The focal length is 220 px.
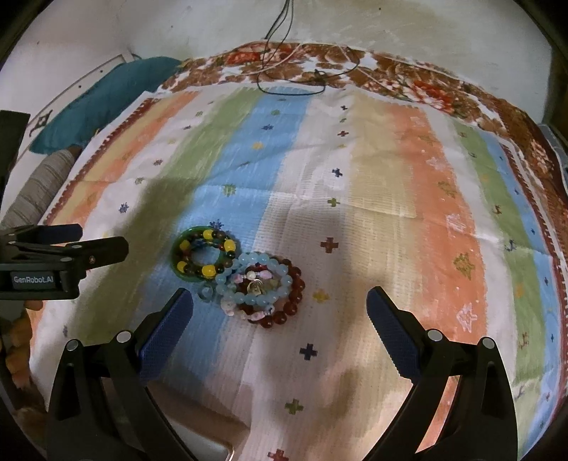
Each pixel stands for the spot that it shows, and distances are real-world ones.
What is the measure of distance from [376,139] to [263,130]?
8.32 inches

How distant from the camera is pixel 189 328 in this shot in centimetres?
19.8

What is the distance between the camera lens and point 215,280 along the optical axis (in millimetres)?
216

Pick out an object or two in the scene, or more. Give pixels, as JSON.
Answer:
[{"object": "teal cushion", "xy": [107, 96]}, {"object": "pale blue bead bracelet", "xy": [273, 264]}, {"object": "dark red bead bracelet", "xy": [296, 284]}]

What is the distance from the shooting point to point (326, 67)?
0.549 metres

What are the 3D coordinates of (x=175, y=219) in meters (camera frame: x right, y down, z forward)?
(-0.151, -0.017, 0.278)

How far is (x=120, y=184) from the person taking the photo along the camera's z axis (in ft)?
1.087

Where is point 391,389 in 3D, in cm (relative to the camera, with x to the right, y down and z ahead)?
(10.4, 15.1, 15.0)

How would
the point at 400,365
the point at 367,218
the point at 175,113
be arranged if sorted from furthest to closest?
the point at 175,113 > the point at 367,218 > the point at 400,365

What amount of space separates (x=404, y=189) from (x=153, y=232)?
1.197 feet

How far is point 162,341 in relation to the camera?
0.237 feet

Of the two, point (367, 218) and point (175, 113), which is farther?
point (175, 113)

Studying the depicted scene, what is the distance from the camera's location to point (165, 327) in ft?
0.254

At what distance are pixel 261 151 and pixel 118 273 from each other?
0.948 feet

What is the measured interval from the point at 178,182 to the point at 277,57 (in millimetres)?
648

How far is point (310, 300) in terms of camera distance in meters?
0.209

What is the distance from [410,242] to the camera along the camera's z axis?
233 millimetres

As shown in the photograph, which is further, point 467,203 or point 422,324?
point 467,203
